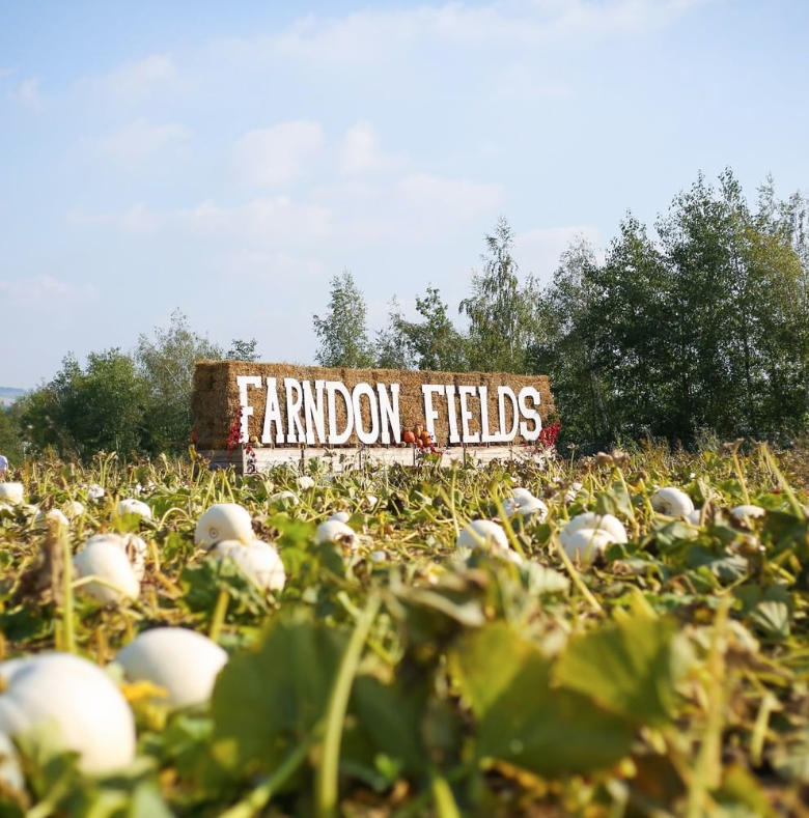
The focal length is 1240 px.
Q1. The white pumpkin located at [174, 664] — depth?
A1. 2.84 metres or so.

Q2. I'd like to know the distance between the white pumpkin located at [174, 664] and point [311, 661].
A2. Best guess: 0.33 metres.

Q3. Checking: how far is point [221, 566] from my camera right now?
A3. Close to 2.96 metres.

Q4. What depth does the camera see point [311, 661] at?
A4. It's roughly 2.77 metres from the lens.

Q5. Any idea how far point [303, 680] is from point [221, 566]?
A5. About 0.37 metres apart.

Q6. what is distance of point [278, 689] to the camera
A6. Approximately 2.77 metres.

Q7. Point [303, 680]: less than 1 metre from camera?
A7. No

